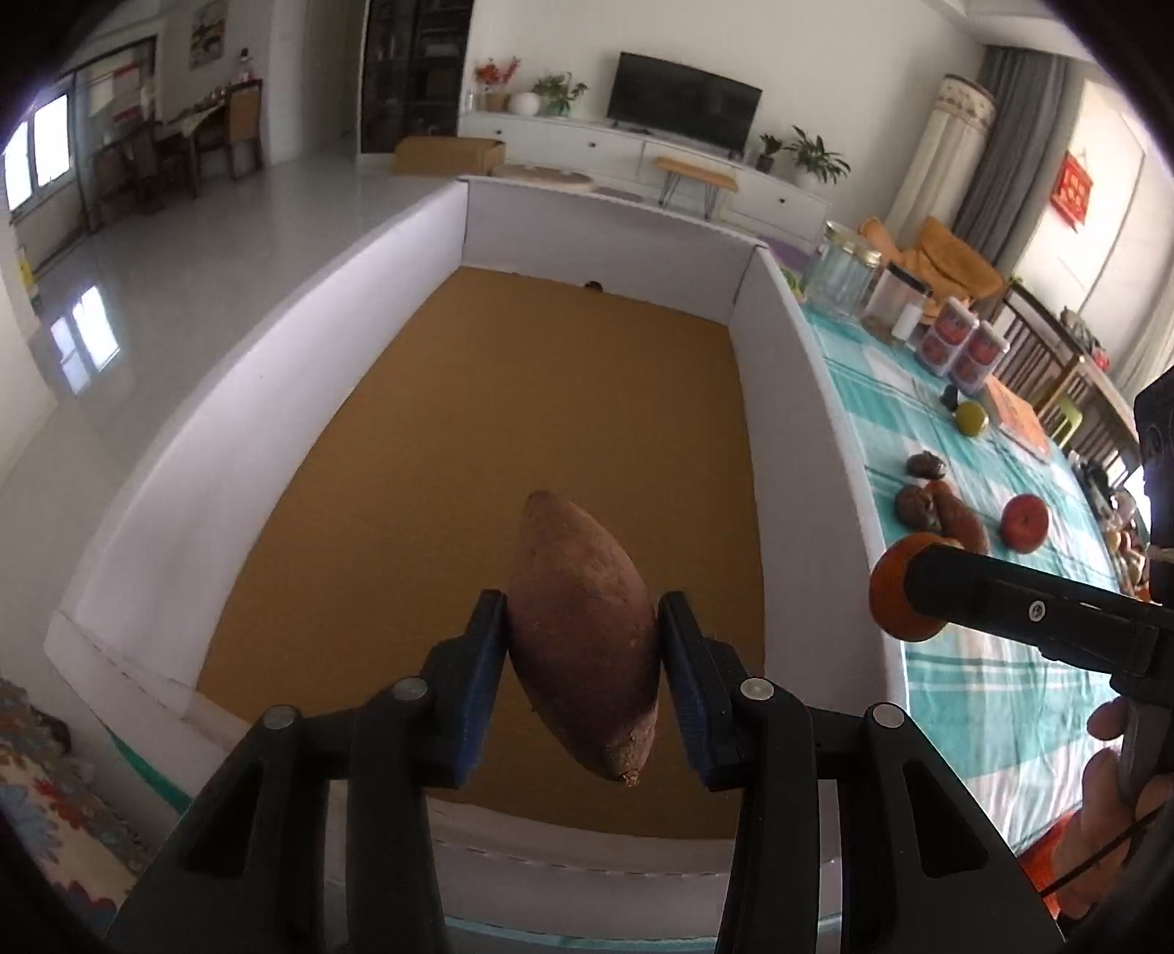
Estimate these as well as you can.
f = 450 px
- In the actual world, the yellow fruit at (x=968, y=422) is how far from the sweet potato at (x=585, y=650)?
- about 24.3 in
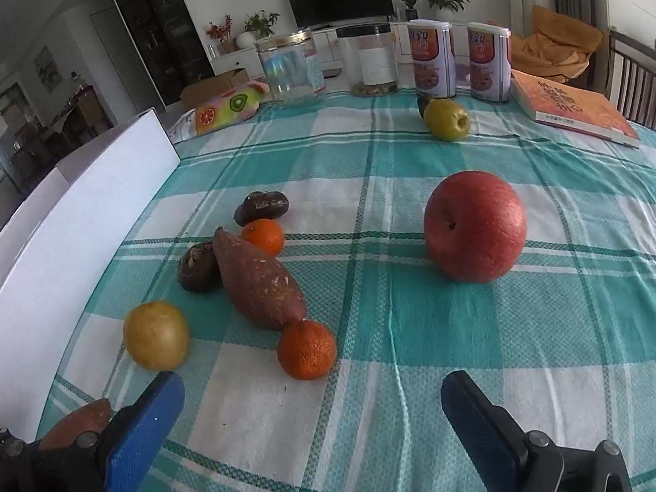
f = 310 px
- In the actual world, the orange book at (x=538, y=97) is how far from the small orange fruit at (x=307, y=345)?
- about 17.6 in
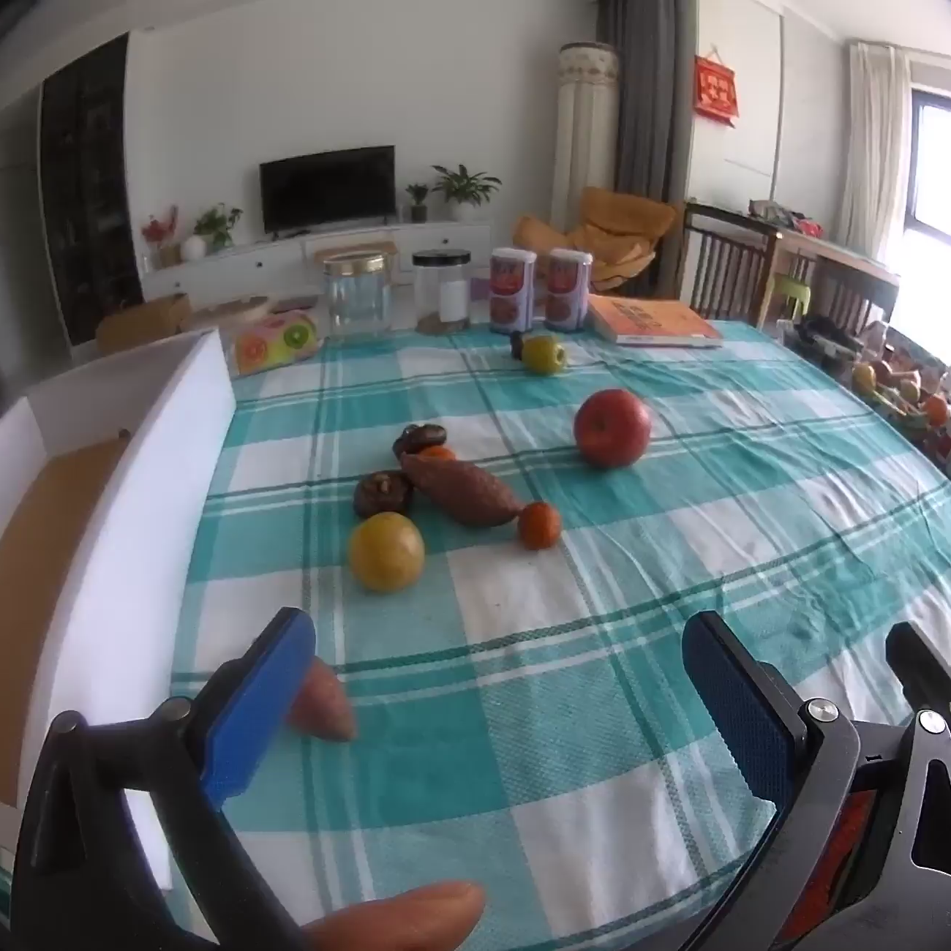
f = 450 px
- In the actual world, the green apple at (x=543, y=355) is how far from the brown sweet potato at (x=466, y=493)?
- about 10.2 in
